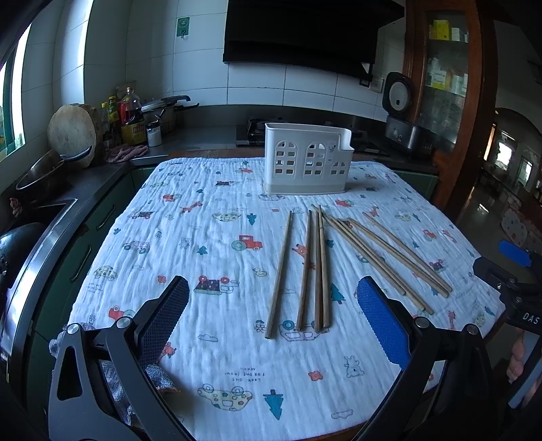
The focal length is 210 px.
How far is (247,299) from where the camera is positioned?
0.782 ft

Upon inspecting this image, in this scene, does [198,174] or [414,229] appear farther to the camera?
[198,174]

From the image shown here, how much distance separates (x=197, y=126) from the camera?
1079 millimetres

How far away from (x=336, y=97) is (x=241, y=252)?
125.4cm

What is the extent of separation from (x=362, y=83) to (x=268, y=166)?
1183 millimetres

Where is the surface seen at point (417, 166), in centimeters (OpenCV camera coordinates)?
(76.2, -27.7, 88.8)

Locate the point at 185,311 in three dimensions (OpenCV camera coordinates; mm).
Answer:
(-104, 109, 213)

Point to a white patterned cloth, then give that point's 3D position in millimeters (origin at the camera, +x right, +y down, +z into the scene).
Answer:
[210, 238], at (-101, 30, 323)

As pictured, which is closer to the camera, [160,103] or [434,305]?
[434,305]

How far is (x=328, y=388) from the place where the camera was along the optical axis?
0.495 feet

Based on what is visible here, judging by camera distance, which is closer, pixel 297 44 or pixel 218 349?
pixel 218 349

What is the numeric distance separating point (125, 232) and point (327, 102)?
1.29 metres

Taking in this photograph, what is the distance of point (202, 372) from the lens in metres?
0.16

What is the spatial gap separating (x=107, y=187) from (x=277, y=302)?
65.0cm

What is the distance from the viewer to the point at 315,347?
0.19 m

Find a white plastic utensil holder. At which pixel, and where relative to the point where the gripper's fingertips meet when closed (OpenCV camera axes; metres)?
(307,159), offset (0.069, -0.156, 0.281)

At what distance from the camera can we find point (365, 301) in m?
0.10

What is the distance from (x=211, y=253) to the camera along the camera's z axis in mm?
296

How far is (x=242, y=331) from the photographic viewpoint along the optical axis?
7.98 inches
